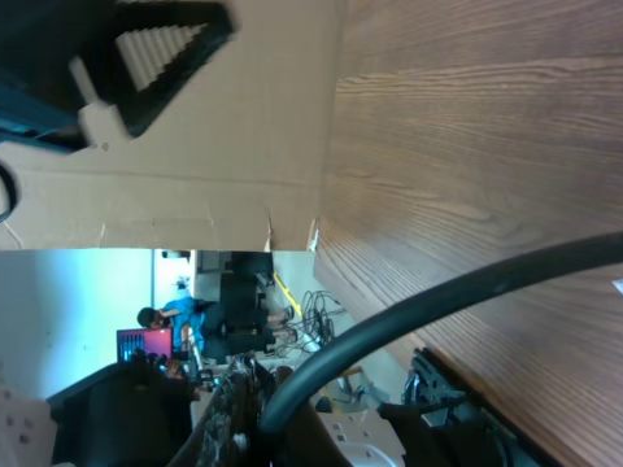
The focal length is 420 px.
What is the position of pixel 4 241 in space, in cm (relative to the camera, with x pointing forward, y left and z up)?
(73.4, 57.7, -1.6)

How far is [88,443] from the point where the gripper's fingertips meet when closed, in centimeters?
22.7

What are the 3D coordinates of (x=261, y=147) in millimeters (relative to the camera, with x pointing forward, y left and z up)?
(857, 104, 177)

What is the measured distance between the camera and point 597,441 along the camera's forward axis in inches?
15.17

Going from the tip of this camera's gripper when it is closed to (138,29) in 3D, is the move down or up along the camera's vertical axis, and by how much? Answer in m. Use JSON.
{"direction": "up", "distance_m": 0.133}

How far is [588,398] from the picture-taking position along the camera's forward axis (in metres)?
0.392

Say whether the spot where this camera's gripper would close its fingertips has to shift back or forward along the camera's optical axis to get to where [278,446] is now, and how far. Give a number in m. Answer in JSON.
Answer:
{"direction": "back", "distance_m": 0.025}

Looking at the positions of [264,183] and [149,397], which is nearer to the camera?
[149,397]

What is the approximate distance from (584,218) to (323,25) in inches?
24.81

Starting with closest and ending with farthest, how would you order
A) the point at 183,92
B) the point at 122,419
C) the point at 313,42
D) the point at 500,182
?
the point at 122,419 → the point at 500,182 → the point at 183,92 → the point at 313,42

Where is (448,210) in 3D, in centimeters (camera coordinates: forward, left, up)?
(55.2, -17.2, 2.9)

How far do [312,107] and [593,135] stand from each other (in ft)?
1.868

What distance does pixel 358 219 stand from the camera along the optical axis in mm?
759

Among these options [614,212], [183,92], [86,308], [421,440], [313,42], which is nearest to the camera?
[614,212]

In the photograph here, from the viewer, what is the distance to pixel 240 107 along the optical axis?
0.819 meters

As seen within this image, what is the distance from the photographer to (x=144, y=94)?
202 mm

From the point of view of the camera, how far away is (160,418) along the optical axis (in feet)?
0.885

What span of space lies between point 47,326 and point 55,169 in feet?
13.932

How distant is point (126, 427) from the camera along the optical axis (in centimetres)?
25.5

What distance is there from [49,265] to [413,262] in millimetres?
4385

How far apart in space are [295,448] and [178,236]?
0.836m

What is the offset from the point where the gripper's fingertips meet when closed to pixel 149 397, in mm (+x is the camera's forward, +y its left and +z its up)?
(185, 101, -78)

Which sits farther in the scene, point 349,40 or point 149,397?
point 349,40

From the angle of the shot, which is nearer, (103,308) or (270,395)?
(270,395)

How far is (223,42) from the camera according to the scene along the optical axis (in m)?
0.207

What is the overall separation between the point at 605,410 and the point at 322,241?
581mm

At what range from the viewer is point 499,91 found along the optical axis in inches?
18.83
